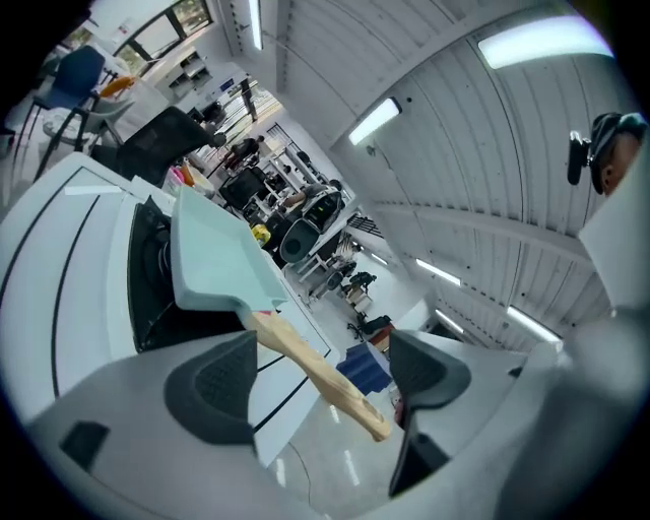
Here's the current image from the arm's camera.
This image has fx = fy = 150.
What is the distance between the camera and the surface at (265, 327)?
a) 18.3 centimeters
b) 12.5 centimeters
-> b
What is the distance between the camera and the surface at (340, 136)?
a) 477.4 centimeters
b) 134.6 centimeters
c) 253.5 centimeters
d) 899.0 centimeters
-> c
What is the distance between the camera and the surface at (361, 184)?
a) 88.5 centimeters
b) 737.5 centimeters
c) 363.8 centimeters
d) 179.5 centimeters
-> c
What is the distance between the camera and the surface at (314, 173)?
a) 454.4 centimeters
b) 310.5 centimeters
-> b
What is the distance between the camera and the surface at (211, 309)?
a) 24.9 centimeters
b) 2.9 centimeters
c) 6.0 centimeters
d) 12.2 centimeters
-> d
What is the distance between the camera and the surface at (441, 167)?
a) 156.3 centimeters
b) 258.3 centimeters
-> a
